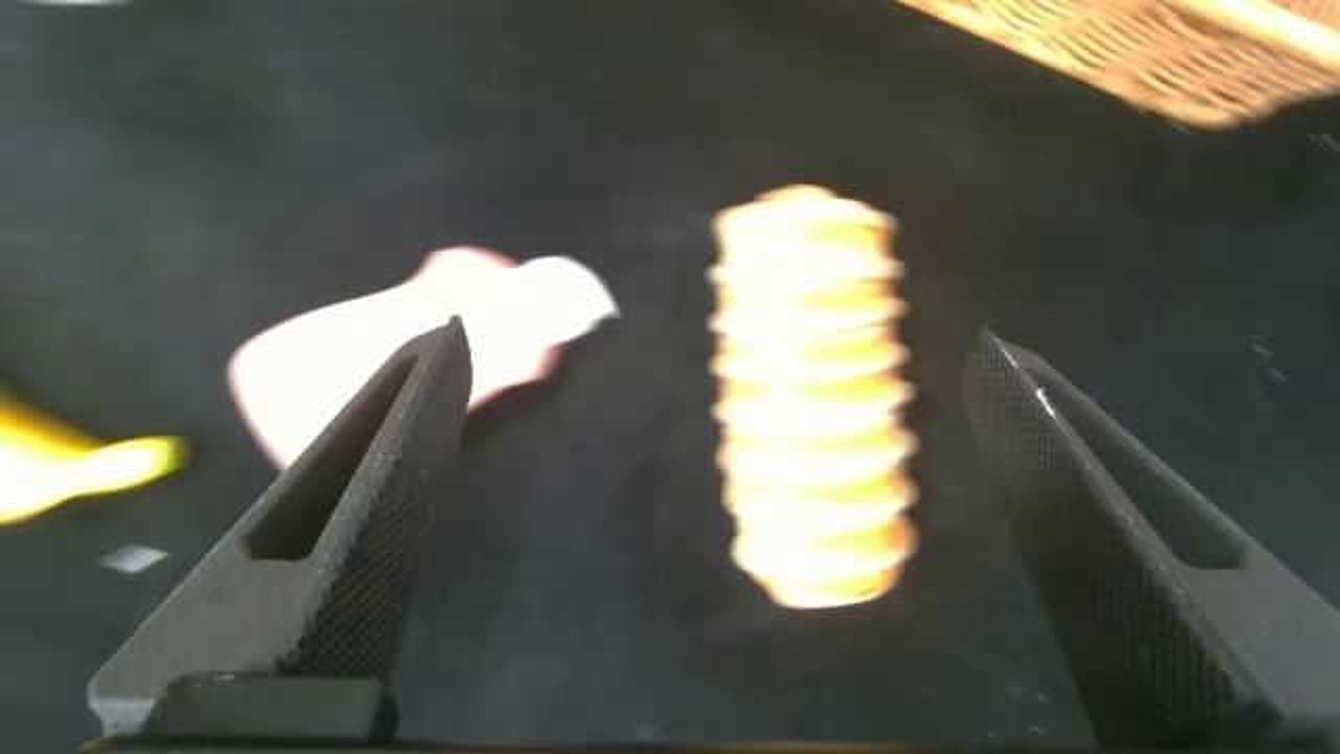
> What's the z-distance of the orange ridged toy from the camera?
21.4 cm
